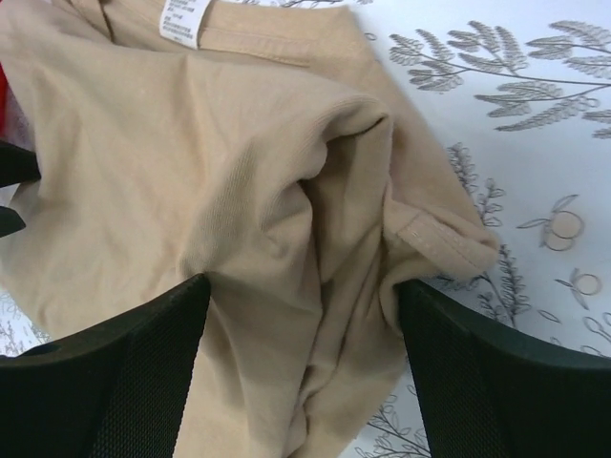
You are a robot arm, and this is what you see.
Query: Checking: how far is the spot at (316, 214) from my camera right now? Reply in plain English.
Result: The camera sees the spot at (316, 214) at a depth of 13.7 cm.
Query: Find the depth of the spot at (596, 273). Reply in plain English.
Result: The depth at the spot at (596, 273) is 12.0 cm.
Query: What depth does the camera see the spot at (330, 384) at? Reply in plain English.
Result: In camera coordinates, the spot at (330, 384) has a depth of 15.6 cm.
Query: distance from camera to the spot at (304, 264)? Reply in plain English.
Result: The range from the camera to the spot at (304, 264) is 13.5 cm.
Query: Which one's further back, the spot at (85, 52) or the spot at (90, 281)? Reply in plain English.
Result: Of the spot at (85, 52) and the spot at (90, 281), the more distant from the viewpoint is the spot at (90, 281).
